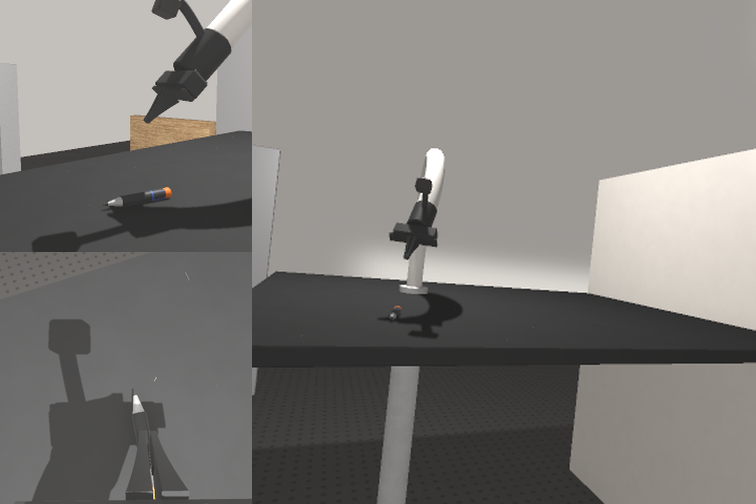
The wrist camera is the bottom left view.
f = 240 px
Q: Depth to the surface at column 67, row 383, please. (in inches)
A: Seen from the camera, the surface at column 67, row 383 lies at a depth of 11.3 in.
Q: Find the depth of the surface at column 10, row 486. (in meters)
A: The depth of the surface at column 10, row 486 is 0.246 m.
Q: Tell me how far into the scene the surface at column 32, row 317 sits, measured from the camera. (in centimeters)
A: Relative to the camera, the surface at column 32, row 317 sits at a depth of 31.7 cm.
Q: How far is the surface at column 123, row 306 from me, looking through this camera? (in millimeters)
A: The camera sees the surface at column 123, row 306 at a depth of 327 mm.
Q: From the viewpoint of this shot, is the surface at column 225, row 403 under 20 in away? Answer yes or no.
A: yes
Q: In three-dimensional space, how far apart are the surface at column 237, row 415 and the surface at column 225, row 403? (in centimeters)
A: In the real scene, the surface at column 237, row 415 and the surface at column 225, row 403 are separated by 1.9 cm, point to point.
